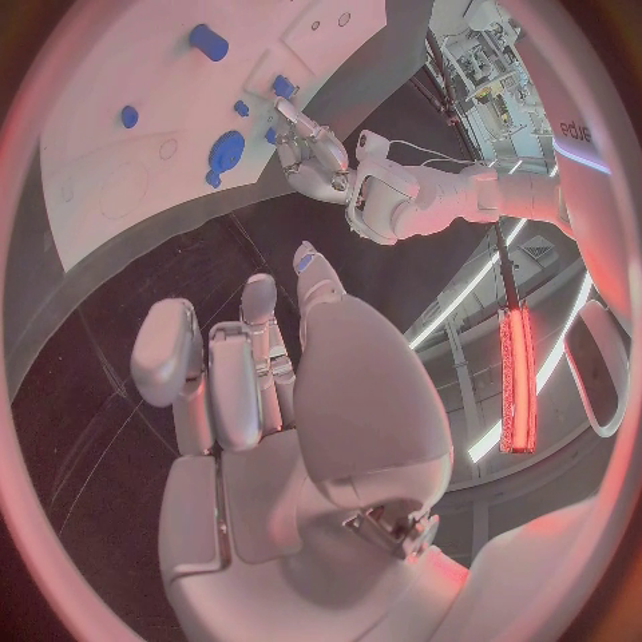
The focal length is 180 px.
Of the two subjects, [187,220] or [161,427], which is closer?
[187,220]

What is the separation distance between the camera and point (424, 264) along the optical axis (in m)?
1.12

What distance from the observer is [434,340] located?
2560 mm

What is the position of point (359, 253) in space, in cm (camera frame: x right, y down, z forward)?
(28.2, -34.1, 109.3)

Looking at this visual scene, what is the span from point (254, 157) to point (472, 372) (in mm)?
3178

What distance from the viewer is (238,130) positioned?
20.2 centimetres

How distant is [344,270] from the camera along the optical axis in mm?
1127

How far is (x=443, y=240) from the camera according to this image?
1067 mm

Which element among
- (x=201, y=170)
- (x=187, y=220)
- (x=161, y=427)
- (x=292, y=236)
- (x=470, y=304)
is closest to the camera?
(x=201, y=170)

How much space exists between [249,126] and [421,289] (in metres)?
1.32

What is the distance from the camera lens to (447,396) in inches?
89.68

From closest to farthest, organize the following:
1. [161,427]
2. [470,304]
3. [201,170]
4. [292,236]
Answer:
[201,170] < [161,427] < [292,236] < [470,304]

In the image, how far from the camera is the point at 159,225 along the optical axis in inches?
8.33

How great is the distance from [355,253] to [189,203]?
99.0 centimetres

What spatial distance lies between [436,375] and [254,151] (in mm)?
3171

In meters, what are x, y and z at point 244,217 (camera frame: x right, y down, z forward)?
(-0.419, -0.493, 0.962)

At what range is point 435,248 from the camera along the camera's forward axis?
1.09 m

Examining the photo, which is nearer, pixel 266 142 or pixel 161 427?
pixel 266 142

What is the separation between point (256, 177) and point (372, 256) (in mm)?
895

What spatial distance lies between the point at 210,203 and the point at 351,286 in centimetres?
96.9

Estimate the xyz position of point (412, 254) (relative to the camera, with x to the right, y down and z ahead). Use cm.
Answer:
(67.1, -36.1, 110.0)

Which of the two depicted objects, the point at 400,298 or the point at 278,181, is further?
the point at 400,298

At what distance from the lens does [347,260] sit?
43.55 inches
